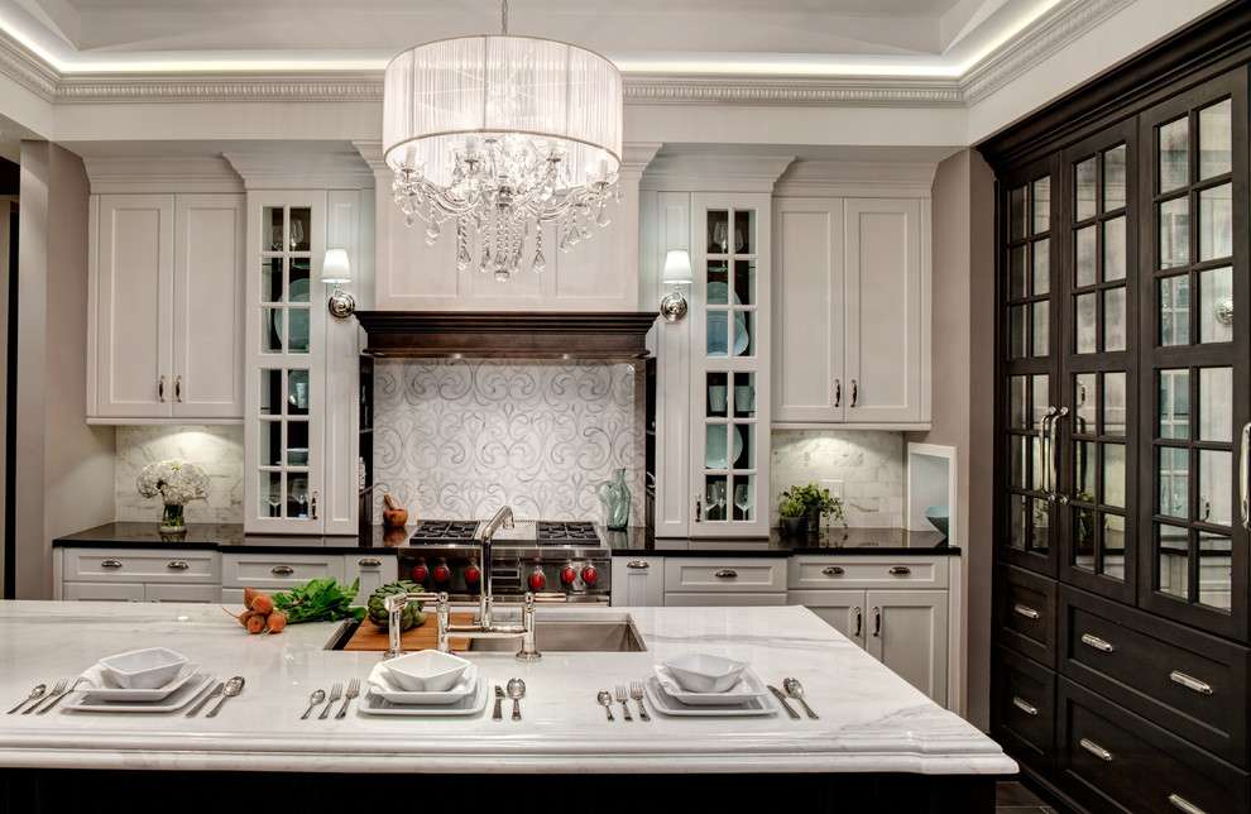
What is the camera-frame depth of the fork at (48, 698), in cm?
186.9
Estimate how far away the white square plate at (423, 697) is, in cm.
178.9
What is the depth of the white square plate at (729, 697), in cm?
180.0
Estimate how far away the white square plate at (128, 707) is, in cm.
178.5
